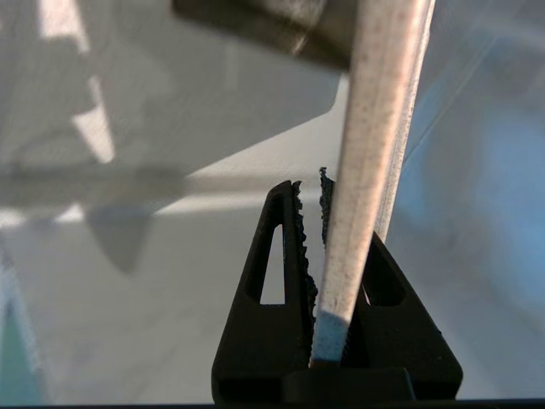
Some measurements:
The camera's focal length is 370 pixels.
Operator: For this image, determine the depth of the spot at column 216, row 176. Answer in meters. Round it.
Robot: 0.44 meters
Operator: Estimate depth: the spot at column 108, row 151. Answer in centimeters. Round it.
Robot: 34 centimeters
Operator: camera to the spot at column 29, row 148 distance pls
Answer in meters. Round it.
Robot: 0.30 meters
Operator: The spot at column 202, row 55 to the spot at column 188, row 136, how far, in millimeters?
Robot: 84 millimeters
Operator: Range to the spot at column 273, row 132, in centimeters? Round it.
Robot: 47 centimeters
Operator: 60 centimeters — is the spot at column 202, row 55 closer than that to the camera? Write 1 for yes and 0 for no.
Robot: 1
